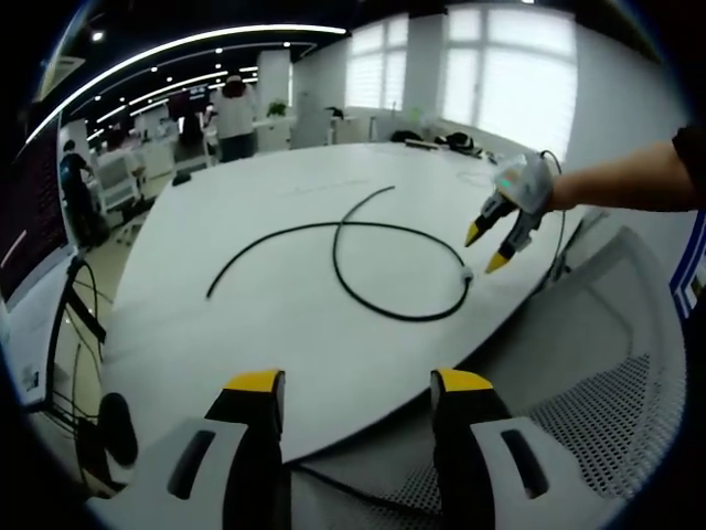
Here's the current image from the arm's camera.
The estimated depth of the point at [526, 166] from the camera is 8.5 inches.
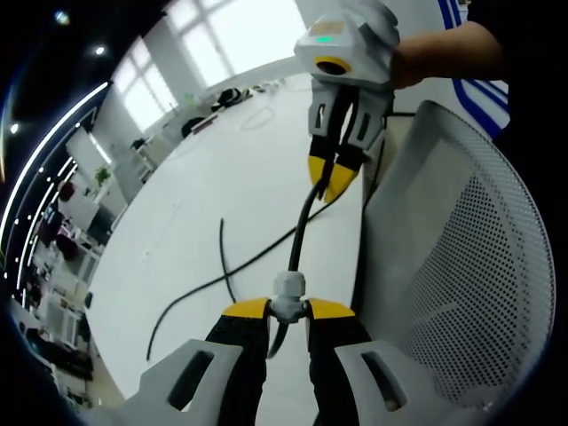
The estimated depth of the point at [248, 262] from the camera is 13.8 inches.
